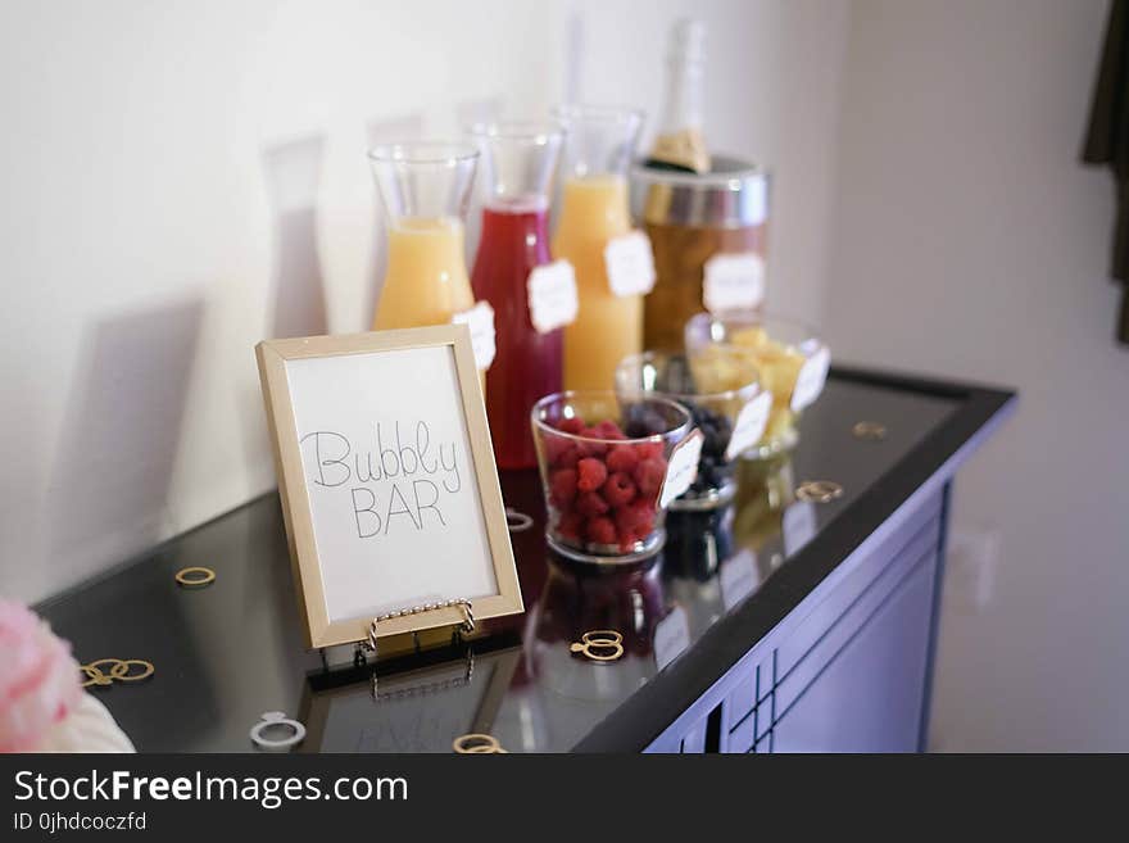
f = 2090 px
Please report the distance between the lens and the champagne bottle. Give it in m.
Depth: 1.76 meters.
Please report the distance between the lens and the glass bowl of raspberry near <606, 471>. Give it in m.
Depth: 1.43 meters.
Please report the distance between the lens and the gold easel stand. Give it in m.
Depth: 1.31 meters.
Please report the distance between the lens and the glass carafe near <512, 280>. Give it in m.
Depth: 1.56 meters.
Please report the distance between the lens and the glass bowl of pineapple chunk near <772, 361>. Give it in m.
Depth: 1.65 meters.
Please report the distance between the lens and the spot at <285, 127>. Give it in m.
Depth: 1.49 meters.
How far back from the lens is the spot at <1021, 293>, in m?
That's 2.22 meters.
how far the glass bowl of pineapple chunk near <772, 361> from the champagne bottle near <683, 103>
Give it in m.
Roughly 0.25 meters in a straight line.
